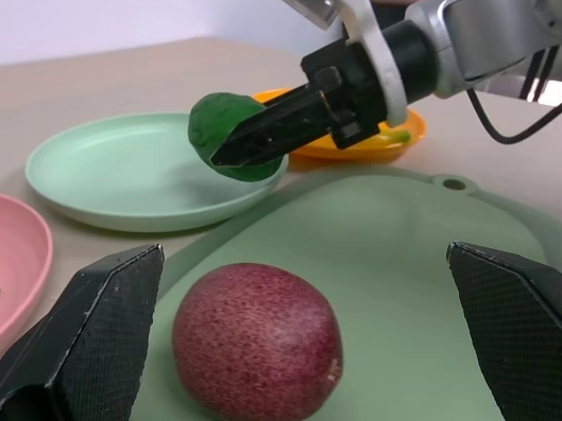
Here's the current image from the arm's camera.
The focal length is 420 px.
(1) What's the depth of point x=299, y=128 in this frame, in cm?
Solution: 24.7
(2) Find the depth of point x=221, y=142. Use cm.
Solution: 26.6
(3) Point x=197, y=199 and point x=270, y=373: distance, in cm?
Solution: 19.1
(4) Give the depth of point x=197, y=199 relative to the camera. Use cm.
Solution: 30.3
